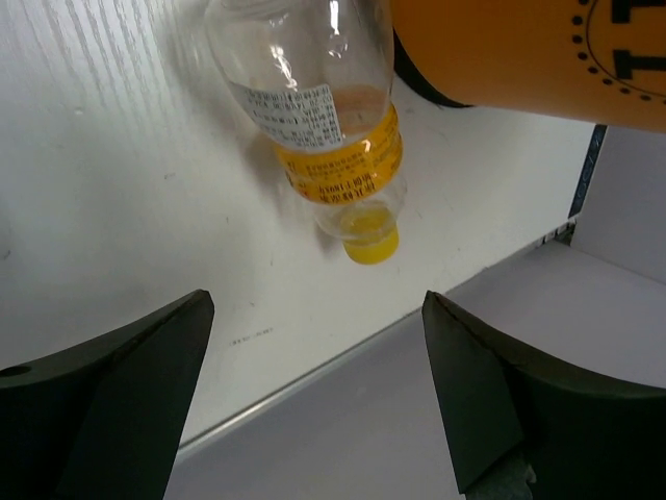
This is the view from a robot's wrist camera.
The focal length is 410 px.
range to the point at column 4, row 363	16.5 cm
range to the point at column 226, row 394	24.8 cm
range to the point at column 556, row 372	7.8 cm
